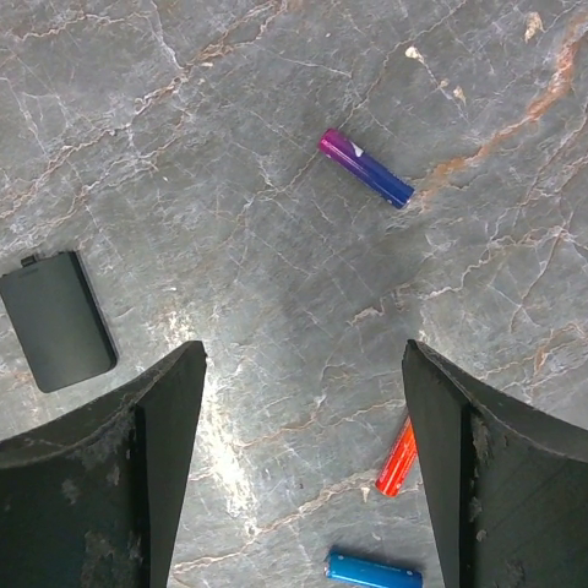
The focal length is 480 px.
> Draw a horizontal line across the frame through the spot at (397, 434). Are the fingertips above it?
yes
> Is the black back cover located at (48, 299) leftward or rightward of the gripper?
left
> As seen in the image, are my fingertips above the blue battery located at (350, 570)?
yes
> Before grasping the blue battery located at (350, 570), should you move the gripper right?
yes
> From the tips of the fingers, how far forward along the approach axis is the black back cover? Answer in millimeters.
53 millimetres
